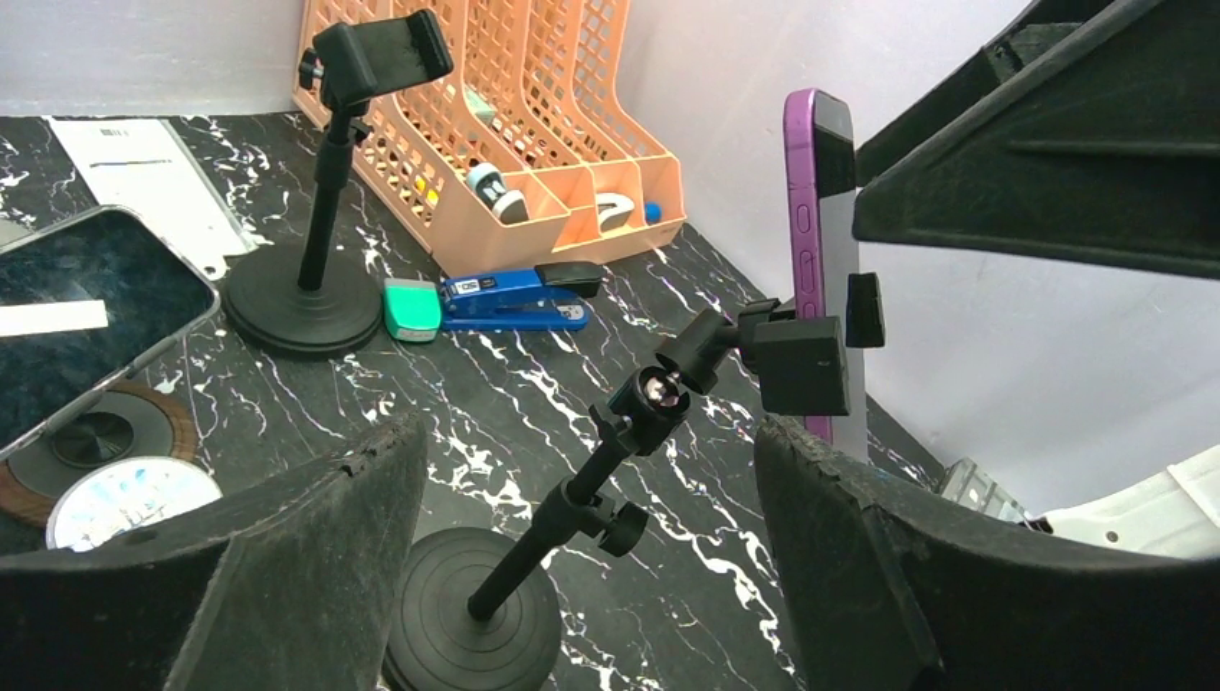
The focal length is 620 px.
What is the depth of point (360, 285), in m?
0.490
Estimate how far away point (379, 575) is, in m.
0.117
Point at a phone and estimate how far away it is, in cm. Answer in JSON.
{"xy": [104, 294], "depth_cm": 30.2}
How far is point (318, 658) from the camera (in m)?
0.092
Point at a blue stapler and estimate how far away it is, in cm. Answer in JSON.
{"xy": [527, 298], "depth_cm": 54.4}
